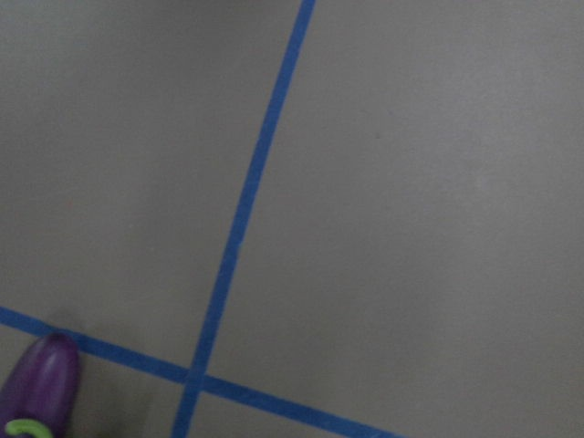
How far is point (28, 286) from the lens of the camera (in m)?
0.281

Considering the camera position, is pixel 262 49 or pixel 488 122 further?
pixel 262 49

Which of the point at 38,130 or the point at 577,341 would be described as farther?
the point at 38,130

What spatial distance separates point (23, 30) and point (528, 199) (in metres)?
0.397

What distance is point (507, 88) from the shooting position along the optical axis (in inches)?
11.72

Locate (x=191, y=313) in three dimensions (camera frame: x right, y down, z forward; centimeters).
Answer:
(-6.5, 6.2, 27.1)

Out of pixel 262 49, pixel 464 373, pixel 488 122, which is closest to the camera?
pixel 464 373

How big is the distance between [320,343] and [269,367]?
35mm

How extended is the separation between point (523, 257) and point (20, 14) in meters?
0.417

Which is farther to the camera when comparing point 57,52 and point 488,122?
point 57,52

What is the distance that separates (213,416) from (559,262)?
23.8 cm

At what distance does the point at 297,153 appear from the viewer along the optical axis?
11.63 inches

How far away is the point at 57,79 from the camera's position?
31.7cm

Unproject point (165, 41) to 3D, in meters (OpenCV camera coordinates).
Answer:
(-0.097, -0.135, 0.322)

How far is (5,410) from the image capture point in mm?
242

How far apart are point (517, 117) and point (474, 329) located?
14.9 centimetres

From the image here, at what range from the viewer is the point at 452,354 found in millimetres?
257

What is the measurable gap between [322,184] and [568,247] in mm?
162

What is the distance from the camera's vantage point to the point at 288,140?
0.299 metres

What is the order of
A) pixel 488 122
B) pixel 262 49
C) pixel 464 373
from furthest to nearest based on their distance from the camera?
pixel 262 49
pixel 488 122
pixel 464 373

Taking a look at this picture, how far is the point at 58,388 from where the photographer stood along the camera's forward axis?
251 mm

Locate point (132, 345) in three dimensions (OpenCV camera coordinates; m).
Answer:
(-0.102, 0.082, 0.269)

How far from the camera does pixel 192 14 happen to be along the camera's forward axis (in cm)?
32.6
